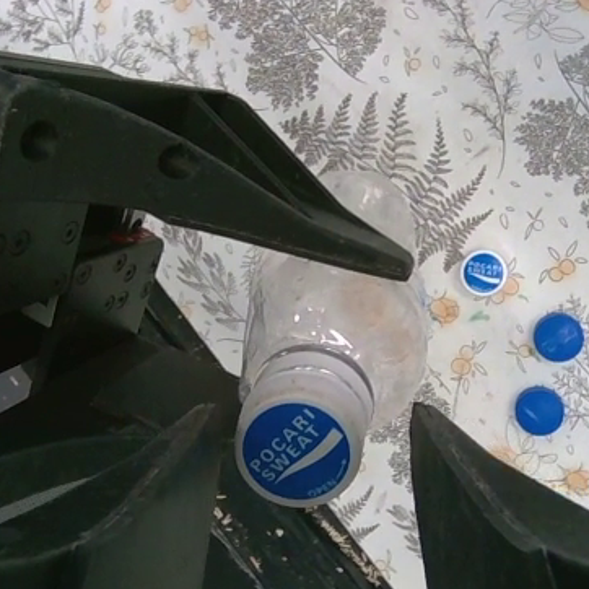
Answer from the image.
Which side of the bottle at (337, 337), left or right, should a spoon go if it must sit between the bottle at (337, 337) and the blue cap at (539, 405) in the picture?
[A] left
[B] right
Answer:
B
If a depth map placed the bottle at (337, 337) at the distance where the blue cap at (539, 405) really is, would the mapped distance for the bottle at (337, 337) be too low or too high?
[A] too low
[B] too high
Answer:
B
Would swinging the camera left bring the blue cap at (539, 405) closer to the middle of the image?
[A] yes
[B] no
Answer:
B
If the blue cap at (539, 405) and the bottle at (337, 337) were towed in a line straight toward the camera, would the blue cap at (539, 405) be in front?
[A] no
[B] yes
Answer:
A
